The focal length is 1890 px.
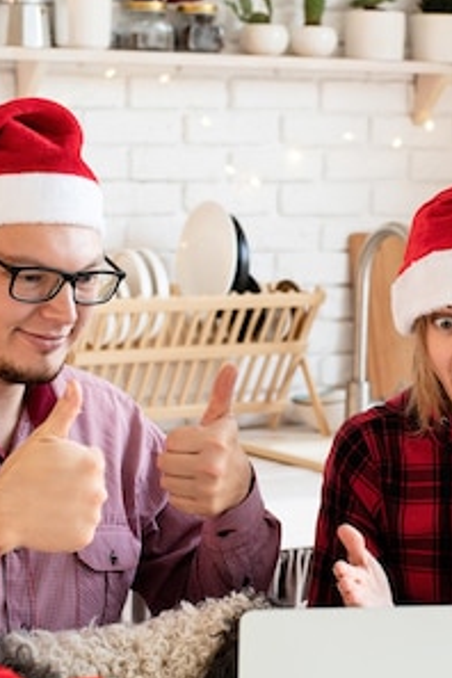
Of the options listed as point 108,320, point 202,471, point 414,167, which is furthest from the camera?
point 414,167

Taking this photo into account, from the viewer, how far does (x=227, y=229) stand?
12.6 ft

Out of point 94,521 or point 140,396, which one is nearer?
point 94,521

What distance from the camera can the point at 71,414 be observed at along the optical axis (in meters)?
1.88

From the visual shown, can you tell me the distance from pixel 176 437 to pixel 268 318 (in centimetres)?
153

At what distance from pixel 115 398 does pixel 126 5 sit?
152cm

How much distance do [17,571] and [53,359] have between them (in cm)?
27

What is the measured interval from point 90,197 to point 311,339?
1.83 meters

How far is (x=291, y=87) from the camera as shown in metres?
4.14

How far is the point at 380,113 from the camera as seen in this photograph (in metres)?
4.25

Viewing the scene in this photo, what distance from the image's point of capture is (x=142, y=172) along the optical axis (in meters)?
3.98

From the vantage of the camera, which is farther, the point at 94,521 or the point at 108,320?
the point at 108,320

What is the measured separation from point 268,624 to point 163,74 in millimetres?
2537

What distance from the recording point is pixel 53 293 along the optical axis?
2.27 meters

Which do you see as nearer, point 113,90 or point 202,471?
point 202,471

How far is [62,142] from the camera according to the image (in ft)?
7.93

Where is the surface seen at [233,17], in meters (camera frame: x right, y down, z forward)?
(0.02, -0.69, 4.05)

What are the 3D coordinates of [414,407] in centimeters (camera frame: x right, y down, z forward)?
(25, 9, 248)

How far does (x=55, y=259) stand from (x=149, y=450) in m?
0.35

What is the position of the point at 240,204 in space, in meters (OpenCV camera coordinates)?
(0.03, -0.29, 4.09)

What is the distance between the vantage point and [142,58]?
3782mm

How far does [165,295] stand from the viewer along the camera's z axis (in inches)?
148

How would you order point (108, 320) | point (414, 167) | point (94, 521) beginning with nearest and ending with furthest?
point (94, 521)
point (108, 320)
point (414, 167)
